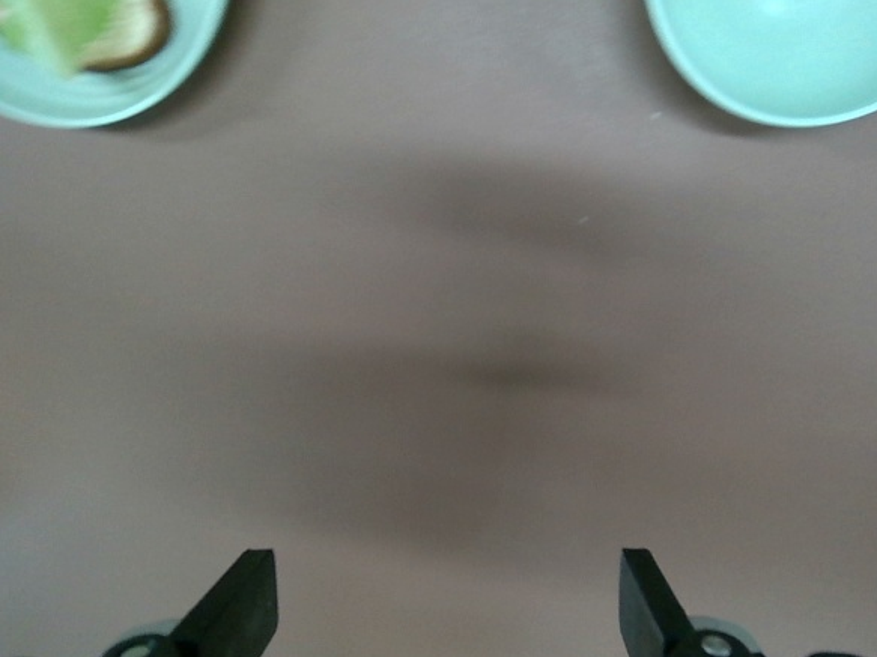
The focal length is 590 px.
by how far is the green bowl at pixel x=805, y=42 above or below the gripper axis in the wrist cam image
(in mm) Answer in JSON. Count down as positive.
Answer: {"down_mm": -185}
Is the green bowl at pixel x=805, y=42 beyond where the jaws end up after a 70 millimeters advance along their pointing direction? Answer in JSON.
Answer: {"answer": true}
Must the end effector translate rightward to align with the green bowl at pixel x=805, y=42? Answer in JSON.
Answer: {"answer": true}
